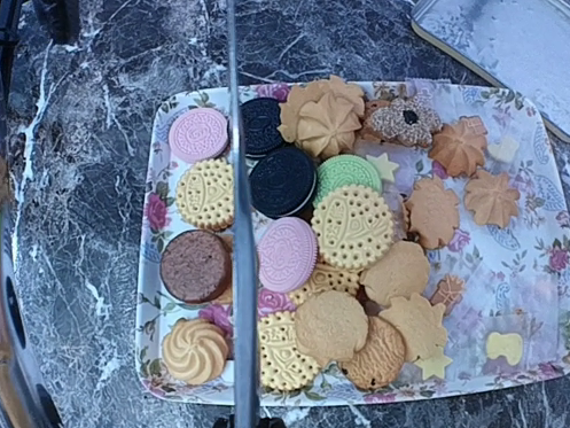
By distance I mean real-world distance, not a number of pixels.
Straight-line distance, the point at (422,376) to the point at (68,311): 238 mm.
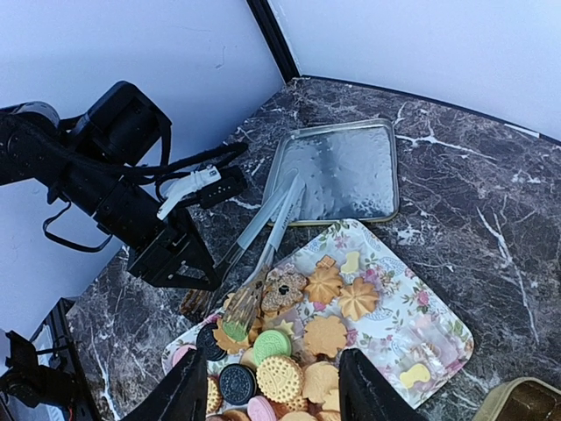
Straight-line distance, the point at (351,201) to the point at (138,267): 260 mm.
